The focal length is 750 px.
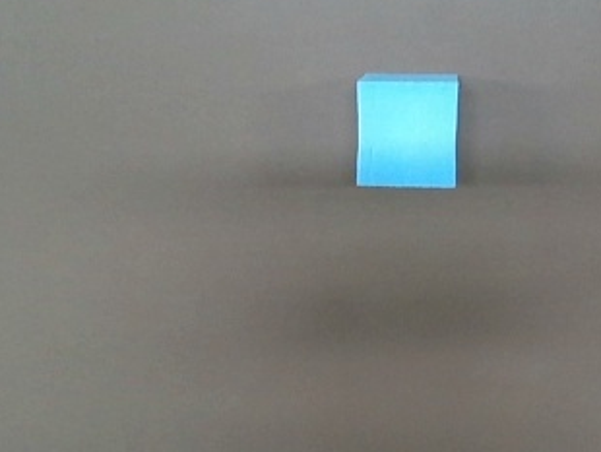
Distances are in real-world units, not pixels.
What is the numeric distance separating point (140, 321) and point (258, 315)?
0.085 metres

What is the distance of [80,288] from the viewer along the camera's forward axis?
1.805 feet

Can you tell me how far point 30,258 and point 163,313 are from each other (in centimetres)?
9.9

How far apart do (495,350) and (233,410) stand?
195 mm

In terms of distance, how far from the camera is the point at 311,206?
50.5 centimetres

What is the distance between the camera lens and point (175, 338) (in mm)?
549

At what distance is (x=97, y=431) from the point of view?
58.2 cm

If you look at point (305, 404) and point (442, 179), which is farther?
point (305, 404)

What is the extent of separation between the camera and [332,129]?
19.20 inches

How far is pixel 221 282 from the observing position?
0.531 m

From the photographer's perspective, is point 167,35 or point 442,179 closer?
point 442,179

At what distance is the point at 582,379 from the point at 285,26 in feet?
1.021

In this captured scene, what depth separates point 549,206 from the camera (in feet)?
1.561

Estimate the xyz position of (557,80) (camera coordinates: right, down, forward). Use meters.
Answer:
(0.160, -0.091, 0.453)

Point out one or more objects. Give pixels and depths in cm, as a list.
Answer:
- blue block [408,134]: 42.6 cm

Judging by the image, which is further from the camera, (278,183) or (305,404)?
(305,404)

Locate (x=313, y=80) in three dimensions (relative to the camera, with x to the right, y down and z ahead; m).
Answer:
(0.009, -0.092, 0.481)

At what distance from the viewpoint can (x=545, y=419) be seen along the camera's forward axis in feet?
1.700
